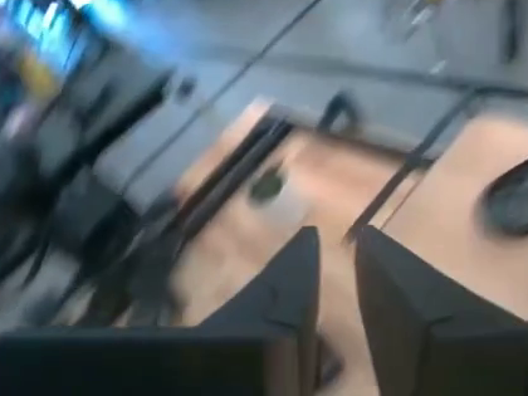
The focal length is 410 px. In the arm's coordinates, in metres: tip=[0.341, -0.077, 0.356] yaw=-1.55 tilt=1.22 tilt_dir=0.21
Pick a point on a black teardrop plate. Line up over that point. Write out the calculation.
Black teardrop plate: pixel (519, 199)
Where the gripper would land: below the picture
Error right in the picture ≈ 0.079 m
Error up in the picture ≈ 0.153 m
Picture right, in the arm's axes = (cos(yaw), sin(yaw)) = (cos(-1.55), sin(-1.55)) = (0.021, -1.000)
Picture up, in the arm's axes = (-sin(yaw), cos(yaw)) = (1.000, 0.021)
Move = error right × picture right + error up × picture up = 0.079 × (0.021, -1.000) + 0.153 × (1.000, 0.021) = (0.155, -0.076) m
Target = tip + move = (0.341, -0.077) + (0.155, -0.076) = (0.496, -0.153) m
Length of the move = √(0.155² + (-0.076)²) = 0.173 m
Lined up to begin with (within 0.02 m)? 0.173 ≥ 0.02, so no
